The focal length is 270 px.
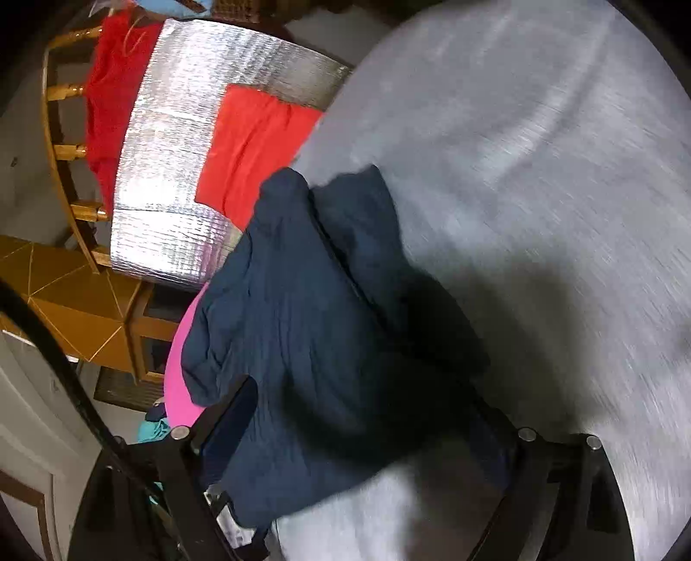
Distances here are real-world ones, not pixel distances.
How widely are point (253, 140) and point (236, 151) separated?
0.221ft

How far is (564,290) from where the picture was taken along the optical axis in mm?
65

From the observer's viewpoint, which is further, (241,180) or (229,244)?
(229,244)

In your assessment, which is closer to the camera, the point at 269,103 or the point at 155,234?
the point at 269,103

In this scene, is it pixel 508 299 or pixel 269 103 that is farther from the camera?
pixel 269 103

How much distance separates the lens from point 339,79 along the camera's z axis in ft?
1.807

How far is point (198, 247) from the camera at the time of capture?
2.796 ft

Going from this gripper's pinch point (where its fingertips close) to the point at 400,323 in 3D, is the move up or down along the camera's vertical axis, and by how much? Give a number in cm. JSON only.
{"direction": "up", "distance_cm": 2.7}

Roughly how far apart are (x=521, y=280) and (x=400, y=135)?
0.468 feet

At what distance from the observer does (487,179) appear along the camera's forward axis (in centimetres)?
9.7

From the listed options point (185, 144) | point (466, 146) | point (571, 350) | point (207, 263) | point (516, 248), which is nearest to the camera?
point (571, 350)

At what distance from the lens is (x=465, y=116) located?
0.361 feet

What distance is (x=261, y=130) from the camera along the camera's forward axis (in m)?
0.512

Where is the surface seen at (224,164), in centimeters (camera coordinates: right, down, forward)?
(-34.3, -38.4, 59.5)

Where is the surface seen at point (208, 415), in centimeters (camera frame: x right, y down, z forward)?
(-5.0, 4.0, 7.9)

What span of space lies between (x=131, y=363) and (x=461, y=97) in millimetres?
1300

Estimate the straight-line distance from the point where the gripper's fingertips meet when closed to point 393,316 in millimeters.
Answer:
37

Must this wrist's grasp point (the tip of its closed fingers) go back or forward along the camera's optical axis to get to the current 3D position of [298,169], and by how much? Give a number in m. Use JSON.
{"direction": "forward", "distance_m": 0.300}

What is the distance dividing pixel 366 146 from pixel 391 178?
69 millimetres

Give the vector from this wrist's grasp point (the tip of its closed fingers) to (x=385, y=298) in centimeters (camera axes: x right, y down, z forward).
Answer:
(1.8, -4.0, 0.9)

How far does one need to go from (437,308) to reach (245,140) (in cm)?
66.3

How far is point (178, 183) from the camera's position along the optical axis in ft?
2.170

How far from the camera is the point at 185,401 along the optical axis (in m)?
0.503

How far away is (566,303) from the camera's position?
0.063 metres

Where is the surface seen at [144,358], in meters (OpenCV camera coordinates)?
(-0.876, 0.233, 0.871)

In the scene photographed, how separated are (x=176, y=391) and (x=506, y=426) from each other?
687mm

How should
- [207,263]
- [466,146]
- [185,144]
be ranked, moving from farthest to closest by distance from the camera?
[207,263], [185,144], [466,146]
